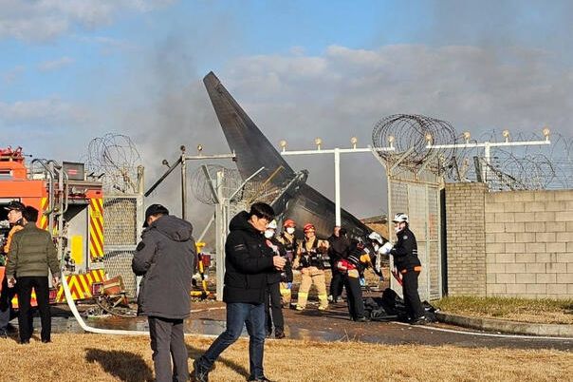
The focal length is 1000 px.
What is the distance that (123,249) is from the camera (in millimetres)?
19750

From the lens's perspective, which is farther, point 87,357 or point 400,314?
point 400,314

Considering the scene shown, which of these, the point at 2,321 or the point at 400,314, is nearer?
the point at 2,321

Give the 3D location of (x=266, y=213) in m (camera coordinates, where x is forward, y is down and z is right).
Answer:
(9.30, 0.21, -0.19)

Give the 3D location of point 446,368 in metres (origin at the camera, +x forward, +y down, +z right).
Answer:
(9.96, 1.76, 1.59)

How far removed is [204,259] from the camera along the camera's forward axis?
2181cm

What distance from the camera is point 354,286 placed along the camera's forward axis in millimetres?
16031

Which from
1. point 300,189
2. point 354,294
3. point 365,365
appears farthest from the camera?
point 300,189

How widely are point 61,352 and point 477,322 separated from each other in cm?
646

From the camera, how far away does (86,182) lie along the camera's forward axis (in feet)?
53.3

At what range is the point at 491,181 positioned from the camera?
64.2 ft

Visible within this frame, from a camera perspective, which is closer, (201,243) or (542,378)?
(542,378)

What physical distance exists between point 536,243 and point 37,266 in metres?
10.1

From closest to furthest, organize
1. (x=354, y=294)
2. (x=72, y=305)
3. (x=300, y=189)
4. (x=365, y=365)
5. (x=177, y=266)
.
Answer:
(x=177, y=266)
(x=365, y=365)
(x=72, y=305)
(x=354, y=294)
(x=300, y=189)

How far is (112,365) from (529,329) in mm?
6433

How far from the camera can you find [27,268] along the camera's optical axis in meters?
12.1

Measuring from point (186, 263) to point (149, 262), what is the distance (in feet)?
1.14

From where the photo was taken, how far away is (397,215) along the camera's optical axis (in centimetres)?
1608

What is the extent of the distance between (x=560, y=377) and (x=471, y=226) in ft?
32.2

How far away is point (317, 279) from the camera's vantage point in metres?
17.8

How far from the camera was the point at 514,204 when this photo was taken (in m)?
18.9

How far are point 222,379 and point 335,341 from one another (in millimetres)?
3600

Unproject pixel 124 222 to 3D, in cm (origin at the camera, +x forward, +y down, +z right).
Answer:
(2039, 65, -329)
